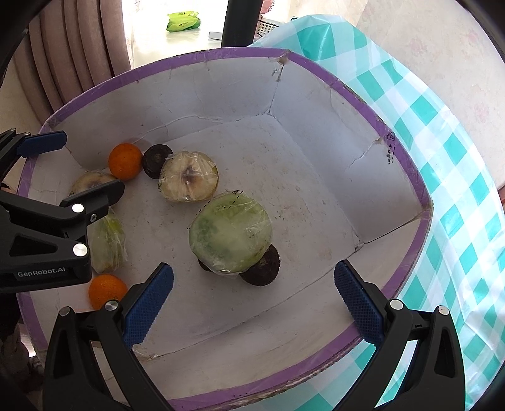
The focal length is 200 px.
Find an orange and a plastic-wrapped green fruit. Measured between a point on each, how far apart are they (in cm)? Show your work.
Orange: at (125, 159), depth ≈ 17.9 cm
Plastic-wrapped green fruit: at (230, 234), depth ≈ 14.0 cm
Difference in the image plane ≈ 14.8 cm
Depth difference = 17.9 − 14.0 = 3.9 cm
Total distance = √(difference in the image plane² + depth difference²) = √(14.8² + 3.9²) = 15.3 cm
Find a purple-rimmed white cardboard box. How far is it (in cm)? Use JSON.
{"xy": [286, 134], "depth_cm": 27.0}
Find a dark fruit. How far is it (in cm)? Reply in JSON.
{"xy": [155, 156], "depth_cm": 19.8}
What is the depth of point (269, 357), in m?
0.085
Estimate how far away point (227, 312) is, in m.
0.168
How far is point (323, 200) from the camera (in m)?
0.234
